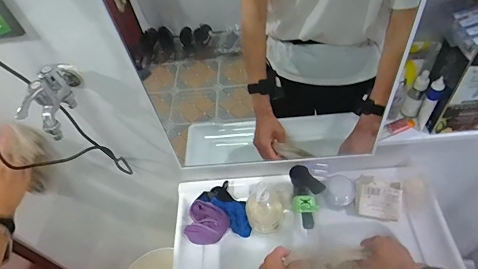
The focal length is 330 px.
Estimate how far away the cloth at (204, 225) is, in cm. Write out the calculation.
Edges: (210, 202), (198, 244)
Physical size ~ 10.1 cm
Apparent size = sqrt((210 - 198)**2 + (244 - 202)**2) = 44 px
Distance from the camera = focal length * physical size / apparent size = 330 * 10.1 / 44 = 75.8 cm
